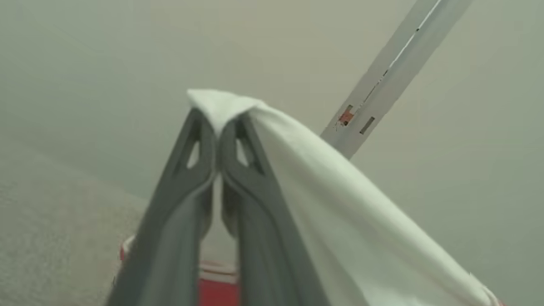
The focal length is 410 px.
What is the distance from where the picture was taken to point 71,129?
0.62 meters

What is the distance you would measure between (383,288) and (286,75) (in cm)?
54.2

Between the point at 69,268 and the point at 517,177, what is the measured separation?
0.79 metres

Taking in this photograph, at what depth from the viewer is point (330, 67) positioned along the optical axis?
65.6cm

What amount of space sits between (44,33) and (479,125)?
0.73m

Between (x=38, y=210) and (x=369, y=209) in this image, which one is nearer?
(x=369, y=209)

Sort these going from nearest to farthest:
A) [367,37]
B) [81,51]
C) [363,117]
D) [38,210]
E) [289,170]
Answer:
[289,170], [38,210], [81,51], [367,37], [363,117]

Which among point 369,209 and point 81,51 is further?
point 81,51

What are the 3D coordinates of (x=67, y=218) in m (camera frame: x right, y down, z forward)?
(-0.161, 0.053, 0.309)

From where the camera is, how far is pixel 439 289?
13.5 centimetres

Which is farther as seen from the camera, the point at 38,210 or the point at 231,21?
the point at 231,21

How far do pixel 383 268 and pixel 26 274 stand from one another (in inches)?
8.89

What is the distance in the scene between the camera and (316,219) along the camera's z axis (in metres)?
0.12

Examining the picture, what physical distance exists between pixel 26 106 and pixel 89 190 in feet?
1.14

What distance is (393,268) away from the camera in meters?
0.13

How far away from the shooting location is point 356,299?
132mm

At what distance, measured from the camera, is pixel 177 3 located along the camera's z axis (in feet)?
1.85

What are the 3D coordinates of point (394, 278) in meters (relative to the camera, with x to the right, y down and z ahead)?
(0.035, 0.036, 0.130)

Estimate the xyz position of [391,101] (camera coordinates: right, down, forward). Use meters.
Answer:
(0.194, -0.087, 0.704)

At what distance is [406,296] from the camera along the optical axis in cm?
13.3

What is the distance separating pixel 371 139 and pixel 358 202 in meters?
0.64

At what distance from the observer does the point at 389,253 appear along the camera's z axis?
125 millimetres

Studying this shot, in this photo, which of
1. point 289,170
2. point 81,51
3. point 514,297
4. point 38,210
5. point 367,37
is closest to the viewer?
point 289,170
